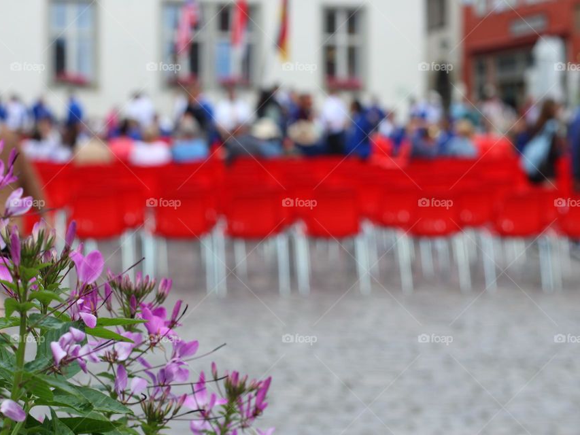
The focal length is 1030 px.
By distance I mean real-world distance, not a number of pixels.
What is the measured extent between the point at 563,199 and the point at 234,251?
3808 mm

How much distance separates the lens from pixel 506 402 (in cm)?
521

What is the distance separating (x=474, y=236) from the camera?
39.0ft

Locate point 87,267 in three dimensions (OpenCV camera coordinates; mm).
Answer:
(-256, 63, 1308)

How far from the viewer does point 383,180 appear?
10.5m

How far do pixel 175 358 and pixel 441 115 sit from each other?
24858 mm

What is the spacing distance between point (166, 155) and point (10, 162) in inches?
489

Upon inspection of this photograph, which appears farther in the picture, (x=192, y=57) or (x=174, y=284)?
(x=192, y=57)

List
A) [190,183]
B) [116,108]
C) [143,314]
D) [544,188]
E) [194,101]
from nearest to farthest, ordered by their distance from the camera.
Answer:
1. [143,314]
2. [190,183]
3. [544,188]
4. [194,101]
5. [116,108]

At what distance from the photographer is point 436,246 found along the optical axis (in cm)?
1208

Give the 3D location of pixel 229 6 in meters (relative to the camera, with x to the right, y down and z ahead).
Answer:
(-1.67, -5.82, 28.51)

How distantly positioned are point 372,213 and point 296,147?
29.7 feet

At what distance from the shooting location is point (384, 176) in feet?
35.9

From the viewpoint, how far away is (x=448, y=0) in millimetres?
45056

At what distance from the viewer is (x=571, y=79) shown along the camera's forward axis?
94.9 ft

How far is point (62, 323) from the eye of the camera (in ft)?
4.29

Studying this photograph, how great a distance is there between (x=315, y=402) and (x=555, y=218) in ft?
16.3

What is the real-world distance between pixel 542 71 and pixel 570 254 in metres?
11.3

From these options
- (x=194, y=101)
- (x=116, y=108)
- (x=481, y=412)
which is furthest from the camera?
(x=116, y=108)

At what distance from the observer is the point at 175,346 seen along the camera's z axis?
1495 mm

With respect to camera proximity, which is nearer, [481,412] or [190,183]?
[481,412]

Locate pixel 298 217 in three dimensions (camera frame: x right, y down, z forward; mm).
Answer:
(78, 3, 9180)

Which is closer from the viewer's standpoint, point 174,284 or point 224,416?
point 224,416
